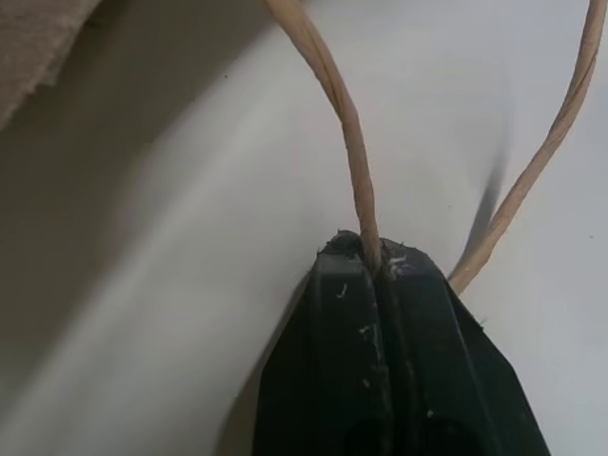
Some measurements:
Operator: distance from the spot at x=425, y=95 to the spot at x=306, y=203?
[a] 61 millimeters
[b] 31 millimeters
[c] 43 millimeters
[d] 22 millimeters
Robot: c
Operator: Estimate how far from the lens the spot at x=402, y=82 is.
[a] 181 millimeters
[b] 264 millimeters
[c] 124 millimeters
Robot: c
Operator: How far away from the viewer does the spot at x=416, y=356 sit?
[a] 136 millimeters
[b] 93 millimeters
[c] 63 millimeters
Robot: c
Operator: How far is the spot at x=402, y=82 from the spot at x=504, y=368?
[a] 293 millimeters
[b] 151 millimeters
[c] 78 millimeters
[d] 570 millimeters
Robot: c
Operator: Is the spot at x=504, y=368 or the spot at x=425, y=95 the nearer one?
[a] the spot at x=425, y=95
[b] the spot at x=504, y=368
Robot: b
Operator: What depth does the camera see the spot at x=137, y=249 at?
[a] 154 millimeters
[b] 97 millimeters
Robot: b
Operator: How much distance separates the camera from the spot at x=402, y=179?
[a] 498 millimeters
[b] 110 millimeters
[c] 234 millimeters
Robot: b
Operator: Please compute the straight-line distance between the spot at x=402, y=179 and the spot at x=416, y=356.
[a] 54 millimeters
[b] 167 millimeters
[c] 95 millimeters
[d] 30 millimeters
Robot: a
